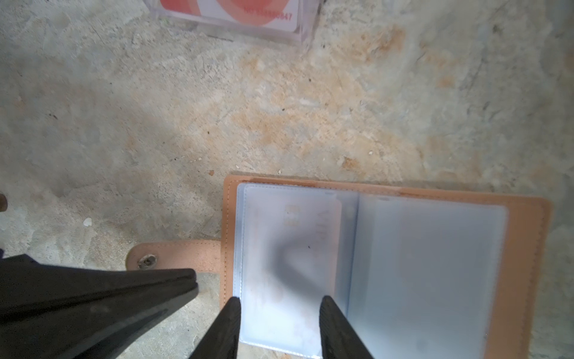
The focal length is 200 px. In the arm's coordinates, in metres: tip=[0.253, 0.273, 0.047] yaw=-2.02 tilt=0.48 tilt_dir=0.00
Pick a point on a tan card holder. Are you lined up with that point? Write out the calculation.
Tan card holder: at (206, 256)
Where the gripper would land: (290, 277)
Offset right in the picture ≈ -0.060 m
Offset up in the picture ≈ 0.005 m
Picture right, in the arm's axes = (cos(yaw), sin(yaw)) = (cos(-2.02), sin(-2.02)) = (-0.434, -0.901)
Picture up, in the arm's axes = (-sin(yaw), cos(yaw)) = (0.901, -0.434)
Move = offset right × picture right + offset up × picture up = -0.060 × (-0.434, -0.901) + 0.005 × (0.901, -0.434) = (0.031, 0.052) m
Target = tip + move = (0.253, 0.273) + (0.031, 0.052) = (0.284, 0.325) m
Length of the move = √(0.031² + 0.052²) = 0.061 m
Lined up (within 0.02 m)? 0.061 ≥ 0.02, so no
